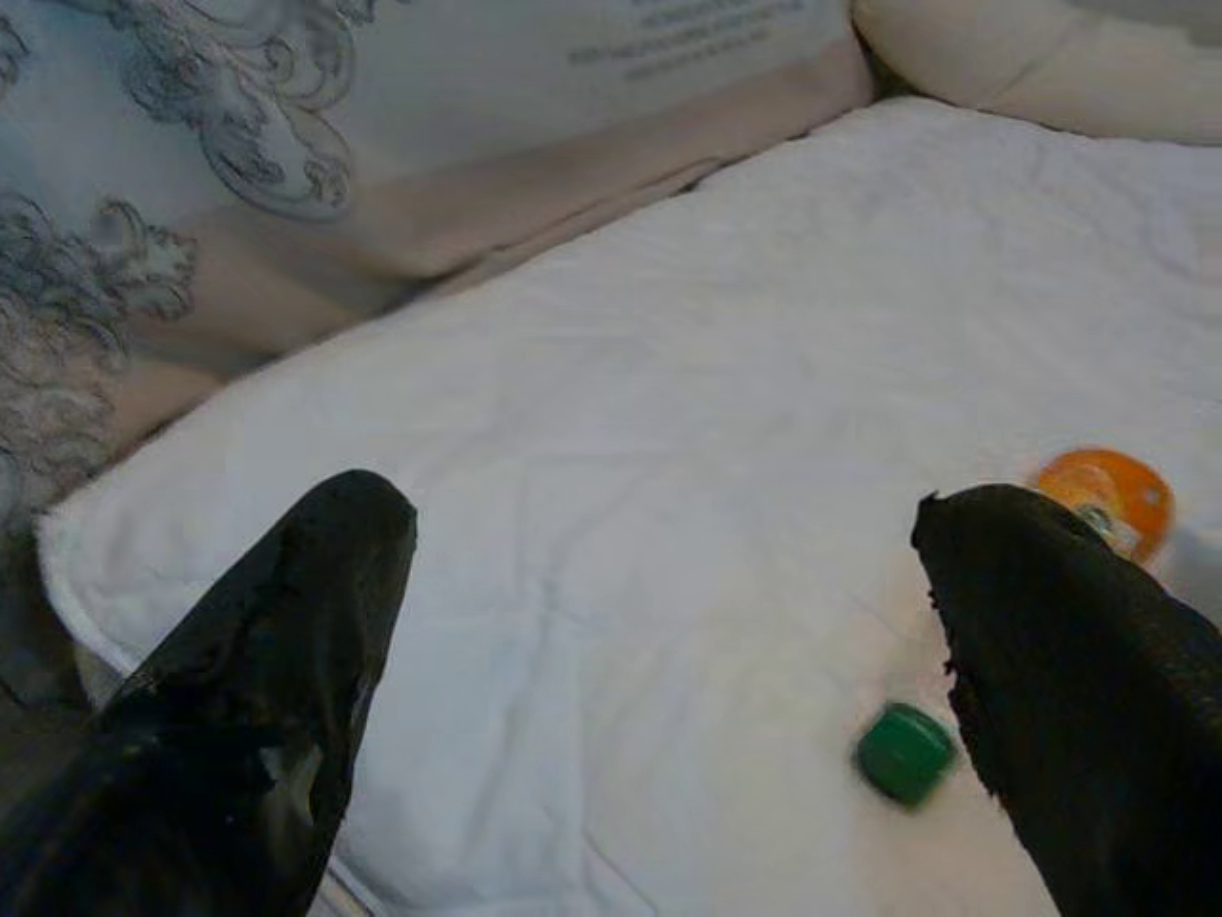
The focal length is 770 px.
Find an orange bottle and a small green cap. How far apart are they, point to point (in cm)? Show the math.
Orange bottle: pixel (1104, 495), depth ≈ 31.9 cm
Small green cap: pixel (905, 755), depth ≈ 26.7 cm
Offset in the image plane ≈ 13.5 cm
Depth offset = 31.9 − 26.7 = 5.2 cm
Total distance = √(offset in the image plane² + depth offset²) = √(13.5² + 5.2²) = 14.5 cm
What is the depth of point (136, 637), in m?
0.339
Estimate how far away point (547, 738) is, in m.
0.299
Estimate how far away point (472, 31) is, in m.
0.544
